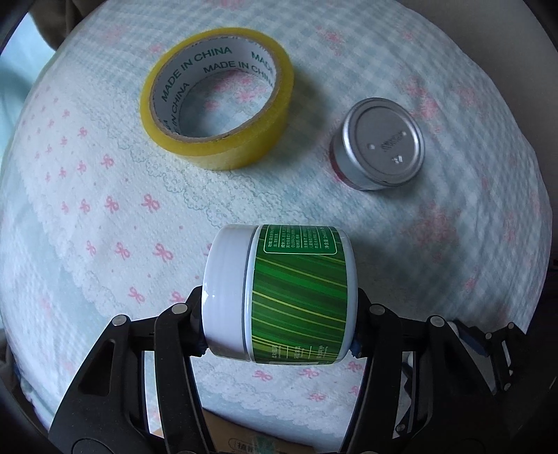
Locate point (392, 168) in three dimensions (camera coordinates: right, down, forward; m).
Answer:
(0.060, -0.024, 0.102)

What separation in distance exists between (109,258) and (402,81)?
27.8 cm

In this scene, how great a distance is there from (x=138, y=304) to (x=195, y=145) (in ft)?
0.42

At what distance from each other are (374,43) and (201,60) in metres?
0.15

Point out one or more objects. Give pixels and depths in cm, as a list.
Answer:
- green striped label [282,293]: 6.5 cm

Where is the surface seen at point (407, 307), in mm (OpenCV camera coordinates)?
(101, 74, 137)

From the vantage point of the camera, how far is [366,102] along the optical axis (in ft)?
0.33

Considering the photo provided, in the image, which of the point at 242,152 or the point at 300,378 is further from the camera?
the point at 300,378

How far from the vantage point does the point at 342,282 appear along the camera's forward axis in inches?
2.74

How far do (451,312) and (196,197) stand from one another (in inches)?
9.38

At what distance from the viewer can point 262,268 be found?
69 millimetres

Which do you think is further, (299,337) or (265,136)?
(265,136)

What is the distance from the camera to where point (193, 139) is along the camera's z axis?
0.314ft

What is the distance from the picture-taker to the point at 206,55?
10.8cm

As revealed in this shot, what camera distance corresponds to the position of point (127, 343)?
5.2cm

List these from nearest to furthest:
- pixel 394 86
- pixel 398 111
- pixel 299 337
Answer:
pixel 299 337, pixel 398 111, pixel 394 86

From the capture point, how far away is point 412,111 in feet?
0.44

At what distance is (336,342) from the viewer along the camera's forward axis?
0.214 feet
